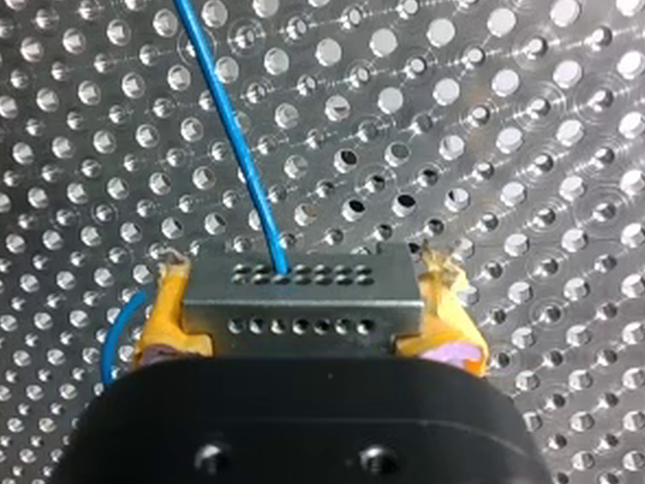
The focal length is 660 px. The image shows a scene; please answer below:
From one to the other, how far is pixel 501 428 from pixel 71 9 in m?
0.235

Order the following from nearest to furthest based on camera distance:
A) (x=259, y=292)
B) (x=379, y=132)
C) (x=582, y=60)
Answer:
(x=259, y=292), (x=582, y=60), (x=379, y=132)

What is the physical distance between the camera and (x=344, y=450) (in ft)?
0.247

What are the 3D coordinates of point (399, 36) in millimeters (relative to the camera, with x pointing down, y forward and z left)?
(-71, 230, -26)

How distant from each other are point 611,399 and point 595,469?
34 millimetres

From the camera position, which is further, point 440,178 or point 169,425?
point 440,178

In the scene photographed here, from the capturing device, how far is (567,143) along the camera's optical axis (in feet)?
0.759

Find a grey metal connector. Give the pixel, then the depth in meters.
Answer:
[302,287], 0.122 meters

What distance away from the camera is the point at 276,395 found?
0.083 metres

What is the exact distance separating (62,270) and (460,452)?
25.7 cm

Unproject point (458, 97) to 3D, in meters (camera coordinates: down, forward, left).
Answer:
(-0.050, 0.233, -0.047)

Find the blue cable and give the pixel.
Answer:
(228, 121)

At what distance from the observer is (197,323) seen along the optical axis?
0.398ft

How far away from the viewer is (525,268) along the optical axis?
25.0cm

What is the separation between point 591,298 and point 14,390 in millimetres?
272

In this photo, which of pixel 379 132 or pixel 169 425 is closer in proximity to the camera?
pixel 169 425

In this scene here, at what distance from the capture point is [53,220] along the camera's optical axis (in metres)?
0.286

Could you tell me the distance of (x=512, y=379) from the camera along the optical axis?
0.879 feet

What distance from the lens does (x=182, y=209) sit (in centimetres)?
27.2
